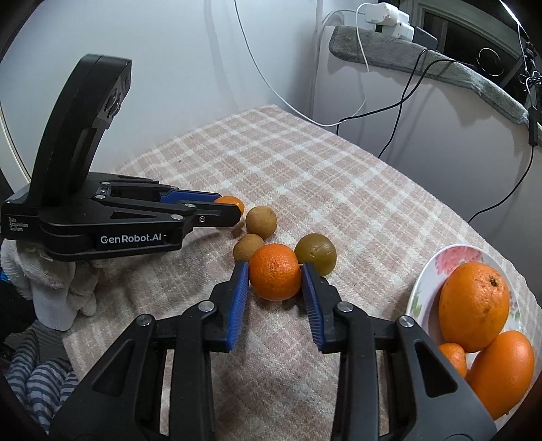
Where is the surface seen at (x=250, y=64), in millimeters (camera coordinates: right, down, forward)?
(-42, -279, 315)

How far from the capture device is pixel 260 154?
264mm

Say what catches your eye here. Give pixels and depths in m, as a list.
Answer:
- plate [428, 271]: 0.120 m
- kiwis [315, 253]: 0.141 m
- tangerine [275, 276]: 0.122 m

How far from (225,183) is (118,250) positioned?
16.0 cm

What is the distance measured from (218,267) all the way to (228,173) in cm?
12.0

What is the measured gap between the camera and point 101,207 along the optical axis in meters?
0.084

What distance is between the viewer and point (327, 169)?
0.800ft

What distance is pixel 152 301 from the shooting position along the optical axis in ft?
0.442

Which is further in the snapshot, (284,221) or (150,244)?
(284,221)

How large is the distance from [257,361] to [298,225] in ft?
0.397

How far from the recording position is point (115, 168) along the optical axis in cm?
25.7

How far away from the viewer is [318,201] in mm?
210

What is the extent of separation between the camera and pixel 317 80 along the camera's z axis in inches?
16.99

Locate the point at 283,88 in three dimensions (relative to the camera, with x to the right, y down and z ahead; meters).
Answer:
(0.024, -0.280, 0.403)

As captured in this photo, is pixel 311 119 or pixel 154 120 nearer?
pixel 154 120

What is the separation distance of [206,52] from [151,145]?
179 millimetres

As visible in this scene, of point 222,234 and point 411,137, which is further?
point 411,137

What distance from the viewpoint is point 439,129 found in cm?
27.4
